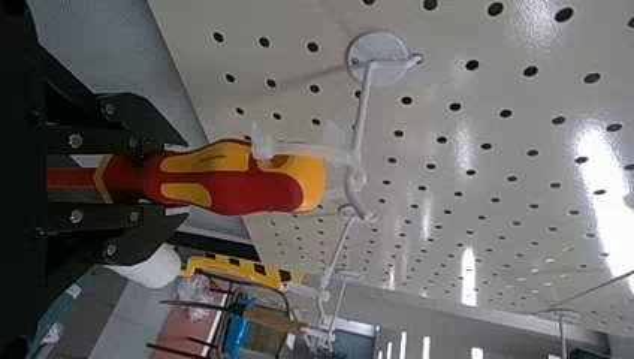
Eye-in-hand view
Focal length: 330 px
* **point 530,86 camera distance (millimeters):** 172
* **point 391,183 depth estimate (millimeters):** 268
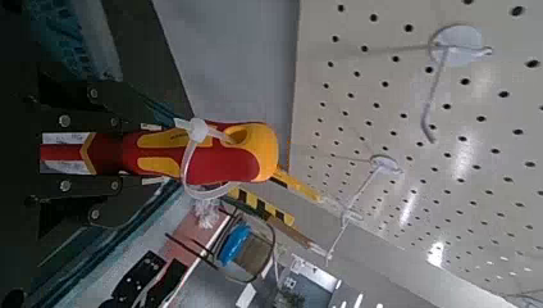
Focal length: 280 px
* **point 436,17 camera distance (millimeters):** 203
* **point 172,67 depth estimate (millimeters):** 508
